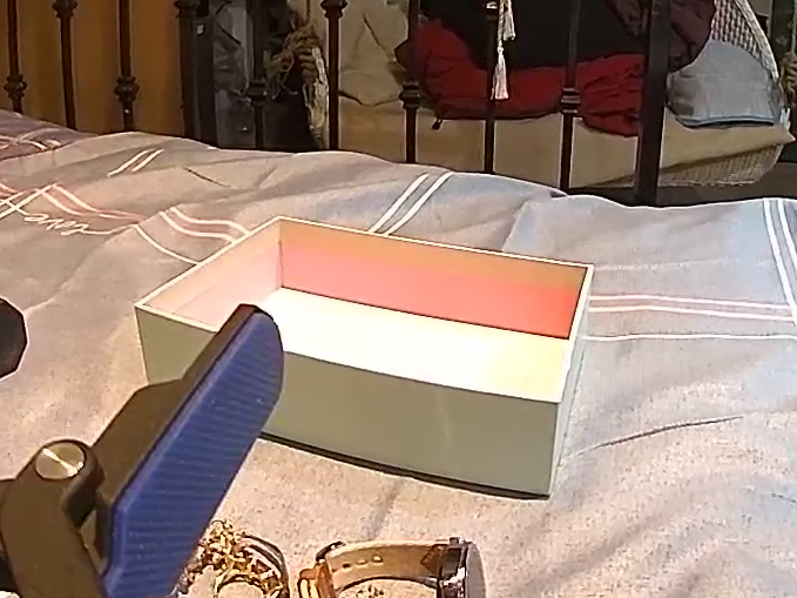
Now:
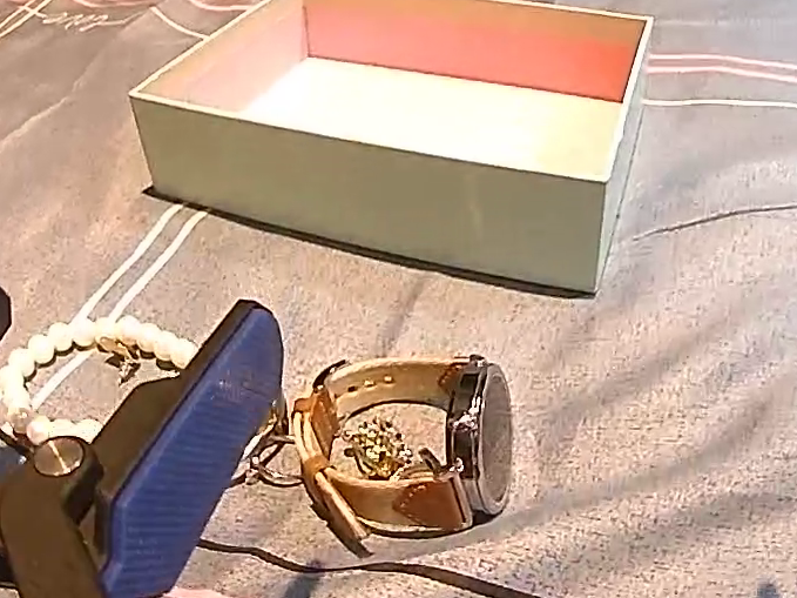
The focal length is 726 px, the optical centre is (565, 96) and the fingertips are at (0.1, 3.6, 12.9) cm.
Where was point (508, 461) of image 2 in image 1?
out of view
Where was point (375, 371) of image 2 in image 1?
[365, 551]
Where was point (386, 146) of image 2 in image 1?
[365, 368]
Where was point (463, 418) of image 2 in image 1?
[450, 580]
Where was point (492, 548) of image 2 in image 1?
out of view
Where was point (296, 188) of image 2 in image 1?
[286, 400]
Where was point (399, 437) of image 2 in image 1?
out of view
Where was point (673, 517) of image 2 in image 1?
out of view
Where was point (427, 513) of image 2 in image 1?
out of view
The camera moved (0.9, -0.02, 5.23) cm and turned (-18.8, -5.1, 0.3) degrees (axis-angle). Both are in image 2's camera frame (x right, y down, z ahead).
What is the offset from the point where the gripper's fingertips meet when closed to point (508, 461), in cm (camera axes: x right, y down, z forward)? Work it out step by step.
Same point in image 1: out of view, so can't triangulate
Estimated depth ≈ 17.8 cm
Right of the camera ≈ -1.5 cm
Down from the camera ≈ 9.8 cm
From the fingertips = (right, down, depth) - fingertips = (-1.5, 9.8, 17.8) - (0.1, 3.6, 12.9) = (-1.6, 6.2, 4.9) cm
Between the fingers? no
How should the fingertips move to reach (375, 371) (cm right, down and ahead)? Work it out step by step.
Same point in image 1: (365, 551)
Lens distortion: too large to triangulate
Estimated depth ≈ 19.2 cm
Right of the camera ≈ -5.5 cm
Down from the camera ≈ 7.9 cm
From the fingertips = (right, down, depth) - fingertips = (-5.5, 7.9, 19.2) - (0.1, 3.6, 12.9) = (-5.6, 4.3, 6.3) cm
Between the fingers? no
